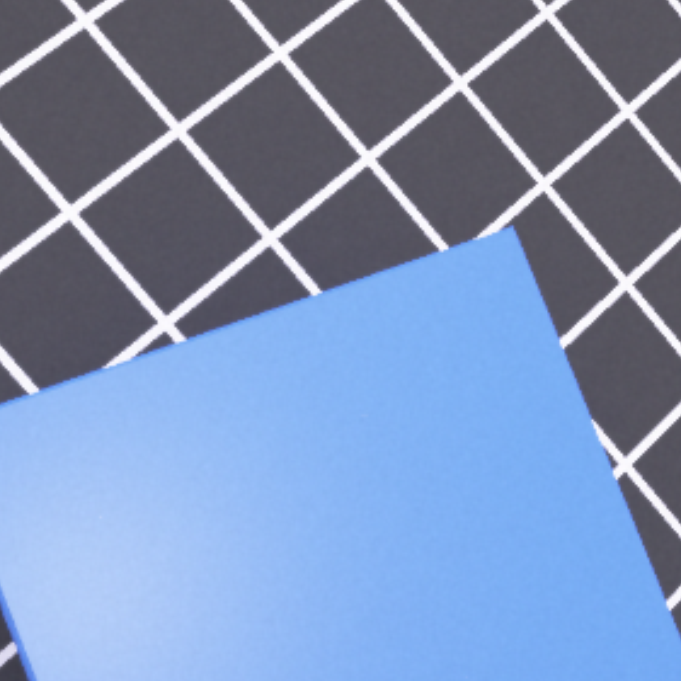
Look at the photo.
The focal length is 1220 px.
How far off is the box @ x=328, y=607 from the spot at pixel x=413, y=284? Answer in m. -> 0.064 meters
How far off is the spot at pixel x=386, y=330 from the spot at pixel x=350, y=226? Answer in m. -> 0.057 meters
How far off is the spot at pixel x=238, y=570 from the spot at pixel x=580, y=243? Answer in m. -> 0.131 meters
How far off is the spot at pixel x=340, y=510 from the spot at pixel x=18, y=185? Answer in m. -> 0.104 meters
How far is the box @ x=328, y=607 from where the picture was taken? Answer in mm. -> 218 millimeters
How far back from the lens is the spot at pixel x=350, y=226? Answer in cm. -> 28.5 centimeters
